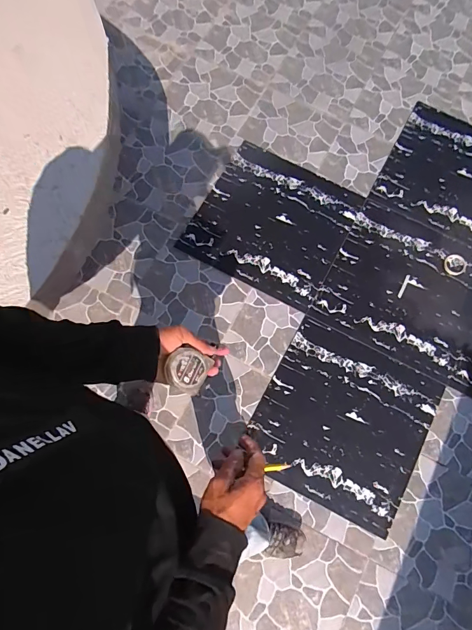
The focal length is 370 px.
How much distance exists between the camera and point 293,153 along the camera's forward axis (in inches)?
64.47

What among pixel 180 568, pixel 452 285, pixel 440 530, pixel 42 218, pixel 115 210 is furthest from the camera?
pixel 115 210

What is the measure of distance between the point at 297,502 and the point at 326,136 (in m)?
1.501

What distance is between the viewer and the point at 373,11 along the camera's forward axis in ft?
5.876

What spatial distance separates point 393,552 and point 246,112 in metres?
1.846

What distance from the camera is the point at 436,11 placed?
70.30 inches

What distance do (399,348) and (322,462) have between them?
518 mm

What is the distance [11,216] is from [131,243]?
777 mm

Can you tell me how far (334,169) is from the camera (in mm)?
1612

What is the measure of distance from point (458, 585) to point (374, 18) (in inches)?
93.11

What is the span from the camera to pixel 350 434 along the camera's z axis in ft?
4.145

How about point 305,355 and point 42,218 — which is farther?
point 305,355

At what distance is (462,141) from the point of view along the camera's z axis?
1.608m

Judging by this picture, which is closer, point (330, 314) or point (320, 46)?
point (330, 314)

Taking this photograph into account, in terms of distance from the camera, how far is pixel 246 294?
147.7cm

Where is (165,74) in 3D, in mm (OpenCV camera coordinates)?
(-309, -1098, 1847)

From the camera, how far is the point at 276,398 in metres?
1.337

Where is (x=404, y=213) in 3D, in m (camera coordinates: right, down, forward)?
(0.715, -0.417, 1.527)

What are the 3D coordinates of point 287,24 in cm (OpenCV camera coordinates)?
(25.7, -136.2, 185.2)

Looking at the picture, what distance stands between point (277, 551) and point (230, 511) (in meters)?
0.871

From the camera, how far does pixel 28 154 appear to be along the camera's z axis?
84.2cm

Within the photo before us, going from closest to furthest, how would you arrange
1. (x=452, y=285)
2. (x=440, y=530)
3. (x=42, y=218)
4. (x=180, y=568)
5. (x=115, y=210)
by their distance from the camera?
(x=180, y=568) < (x=42, y=218) < (x=440, y=530) < (x=452, y=285) < (x=115, y=210)
